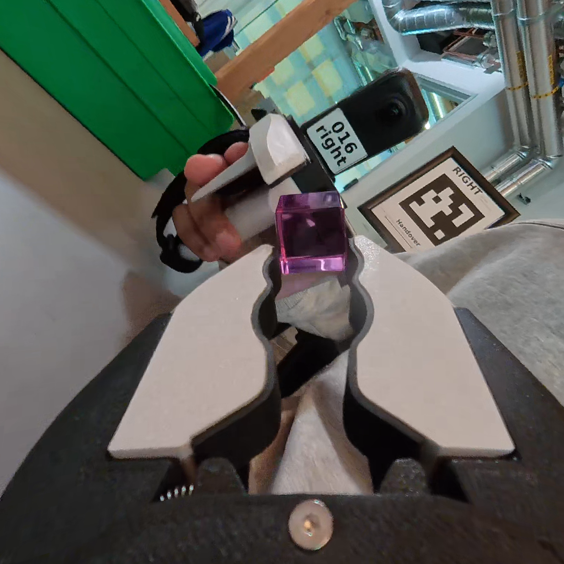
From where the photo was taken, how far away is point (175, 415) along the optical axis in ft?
0.236

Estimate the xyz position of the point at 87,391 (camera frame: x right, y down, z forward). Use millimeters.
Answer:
(-38, 21, 78)

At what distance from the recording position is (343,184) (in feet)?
14.875

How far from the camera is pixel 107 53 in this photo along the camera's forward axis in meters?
0.282

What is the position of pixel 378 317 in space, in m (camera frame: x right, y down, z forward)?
(0.025, 0.008, 0.090)

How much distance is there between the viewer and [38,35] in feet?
0.894

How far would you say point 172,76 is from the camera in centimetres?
29.5

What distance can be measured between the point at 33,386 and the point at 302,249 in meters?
0.109

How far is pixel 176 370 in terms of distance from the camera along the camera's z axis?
8.1 centimetres

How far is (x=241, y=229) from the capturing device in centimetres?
24.4

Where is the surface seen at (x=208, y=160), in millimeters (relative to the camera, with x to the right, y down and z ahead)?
(-41, -73, 222)

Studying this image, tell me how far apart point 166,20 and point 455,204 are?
729 millimetres

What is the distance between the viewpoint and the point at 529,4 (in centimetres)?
203.4

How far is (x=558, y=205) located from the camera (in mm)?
2680
